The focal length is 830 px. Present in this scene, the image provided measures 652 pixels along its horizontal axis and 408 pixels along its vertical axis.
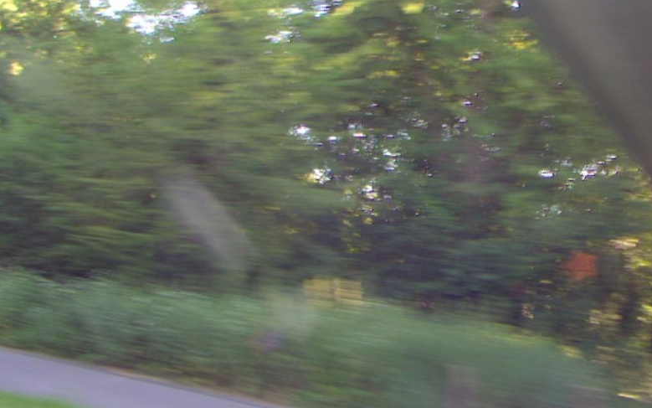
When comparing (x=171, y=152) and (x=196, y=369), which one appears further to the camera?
(x=171, y=152)

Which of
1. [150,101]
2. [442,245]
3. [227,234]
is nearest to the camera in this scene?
[150,101]

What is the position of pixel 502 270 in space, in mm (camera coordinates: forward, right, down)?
(19732, 4282, 1538)

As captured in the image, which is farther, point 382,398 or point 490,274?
point 490,274

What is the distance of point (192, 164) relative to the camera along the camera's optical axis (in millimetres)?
16306

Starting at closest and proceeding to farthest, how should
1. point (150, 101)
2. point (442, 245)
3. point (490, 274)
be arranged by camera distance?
point (150, 101) < point (490, 274) < point (442, 245)

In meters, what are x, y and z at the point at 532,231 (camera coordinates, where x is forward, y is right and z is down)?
(21.50, 5.46, 0.71)

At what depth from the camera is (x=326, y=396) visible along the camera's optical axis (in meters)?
10.8

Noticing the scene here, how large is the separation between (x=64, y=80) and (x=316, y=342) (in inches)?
227

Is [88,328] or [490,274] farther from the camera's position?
[490,274]

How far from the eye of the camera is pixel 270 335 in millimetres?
11242

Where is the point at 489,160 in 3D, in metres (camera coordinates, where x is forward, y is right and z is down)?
(23.14, 4.58, -1.15)

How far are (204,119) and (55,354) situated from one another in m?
4.47

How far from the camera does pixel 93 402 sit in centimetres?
897

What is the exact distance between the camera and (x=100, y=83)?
1372 centimetres

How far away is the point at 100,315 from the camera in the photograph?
532 inches

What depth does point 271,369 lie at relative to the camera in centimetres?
1169

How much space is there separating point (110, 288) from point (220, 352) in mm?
3291

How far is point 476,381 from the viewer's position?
10.5 meters

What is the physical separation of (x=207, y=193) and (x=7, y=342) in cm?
428

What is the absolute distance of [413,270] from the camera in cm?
2258

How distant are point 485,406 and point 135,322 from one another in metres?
5.74

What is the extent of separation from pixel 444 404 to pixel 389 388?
0.73m
